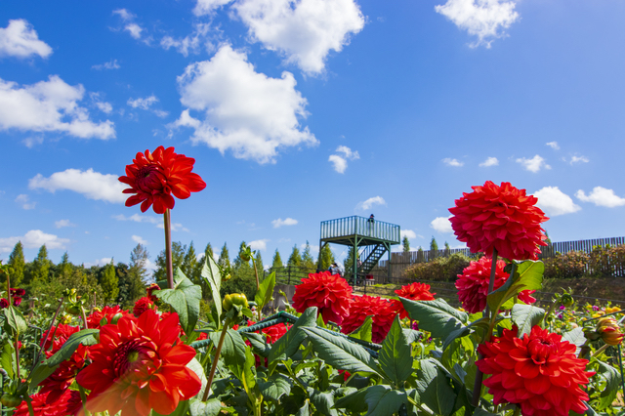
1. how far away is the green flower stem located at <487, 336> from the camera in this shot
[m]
Roughly 0.471 m
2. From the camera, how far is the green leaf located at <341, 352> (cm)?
Roughly 45.5 cm
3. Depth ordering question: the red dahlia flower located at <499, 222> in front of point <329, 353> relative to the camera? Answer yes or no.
No
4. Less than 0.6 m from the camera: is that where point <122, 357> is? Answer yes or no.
Yes
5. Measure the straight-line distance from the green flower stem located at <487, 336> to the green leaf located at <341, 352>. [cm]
Roughly 16.9 cm
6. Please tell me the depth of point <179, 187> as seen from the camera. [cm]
Roughly 48.0 cm
